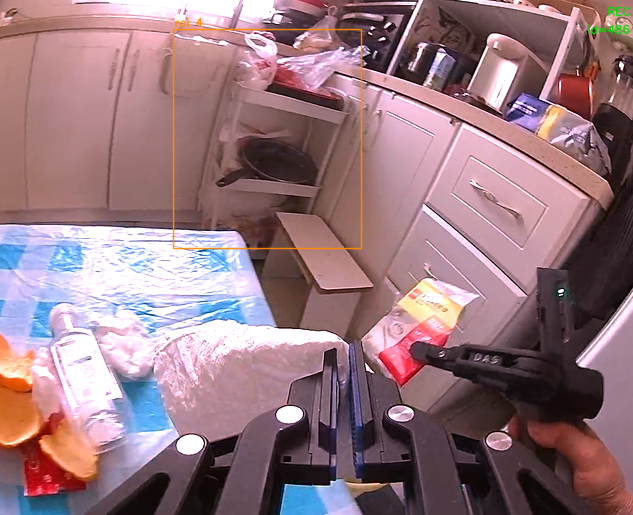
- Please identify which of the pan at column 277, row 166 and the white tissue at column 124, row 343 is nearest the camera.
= white tissue
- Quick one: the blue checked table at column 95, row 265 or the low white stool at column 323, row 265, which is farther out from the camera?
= low white stool
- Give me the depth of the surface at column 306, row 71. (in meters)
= 0.893
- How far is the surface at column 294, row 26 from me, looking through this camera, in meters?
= 1.171
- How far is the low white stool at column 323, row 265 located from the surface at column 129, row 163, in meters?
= 0.786
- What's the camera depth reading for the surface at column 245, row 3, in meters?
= 1.151
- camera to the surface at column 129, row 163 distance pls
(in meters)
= 0.969
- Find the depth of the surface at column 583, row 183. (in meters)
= 0.394
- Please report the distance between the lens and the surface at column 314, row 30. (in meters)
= 1.061
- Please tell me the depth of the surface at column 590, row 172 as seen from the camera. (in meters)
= 0.380
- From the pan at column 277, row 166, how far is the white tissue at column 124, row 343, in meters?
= 0.881
